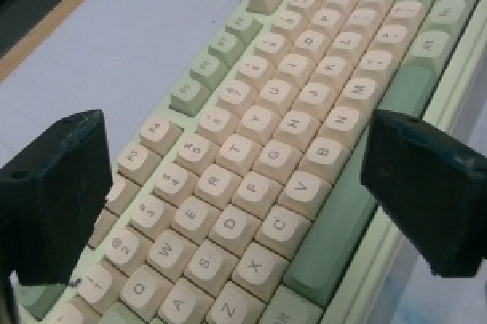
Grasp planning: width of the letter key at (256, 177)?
1.6 cm
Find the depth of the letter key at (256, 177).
15.5 cm
